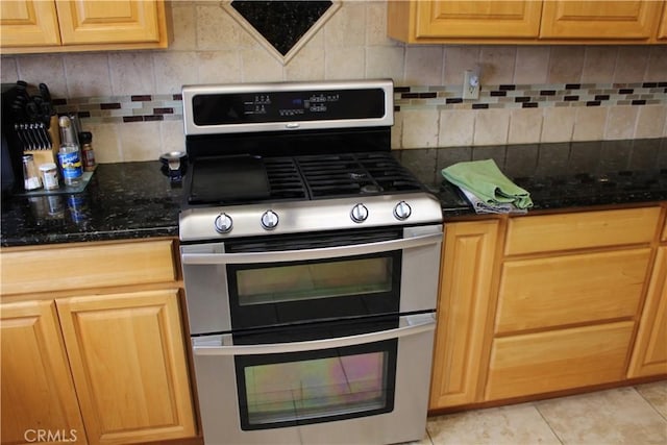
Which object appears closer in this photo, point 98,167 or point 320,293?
point 320,293

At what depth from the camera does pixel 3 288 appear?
4.81 feet

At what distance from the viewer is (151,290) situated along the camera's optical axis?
1544 mm

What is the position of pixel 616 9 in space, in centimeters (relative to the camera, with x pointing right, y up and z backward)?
(89, 67, -174)

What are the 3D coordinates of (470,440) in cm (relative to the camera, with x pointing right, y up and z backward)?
(47, -74, -189)

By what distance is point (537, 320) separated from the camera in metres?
1.82

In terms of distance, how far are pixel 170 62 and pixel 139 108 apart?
0.20 meters

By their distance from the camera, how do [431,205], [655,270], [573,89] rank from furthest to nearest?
[573,89]
[655,270]
[431,205]

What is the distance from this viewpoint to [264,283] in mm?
1542

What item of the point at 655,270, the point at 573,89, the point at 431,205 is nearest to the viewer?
the point at 431,205

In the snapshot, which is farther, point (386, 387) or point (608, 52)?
point (608, 52)

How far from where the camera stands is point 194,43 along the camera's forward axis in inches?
73.4

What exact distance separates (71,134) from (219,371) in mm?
909

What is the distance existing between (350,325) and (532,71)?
123 cm

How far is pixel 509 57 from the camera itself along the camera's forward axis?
6.81 feet

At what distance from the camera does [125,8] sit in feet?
5.02

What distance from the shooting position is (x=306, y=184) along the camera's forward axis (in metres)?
1.64

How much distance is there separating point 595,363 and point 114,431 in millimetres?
1628

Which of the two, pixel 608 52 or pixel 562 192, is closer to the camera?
pixel 562 192

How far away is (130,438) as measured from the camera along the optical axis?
1.73 m

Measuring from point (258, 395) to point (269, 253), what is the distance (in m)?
0.50

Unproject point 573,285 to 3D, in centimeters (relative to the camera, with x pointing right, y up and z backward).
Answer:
(77, -20, -179)

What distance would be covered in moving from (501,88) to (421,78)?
1.06 feet
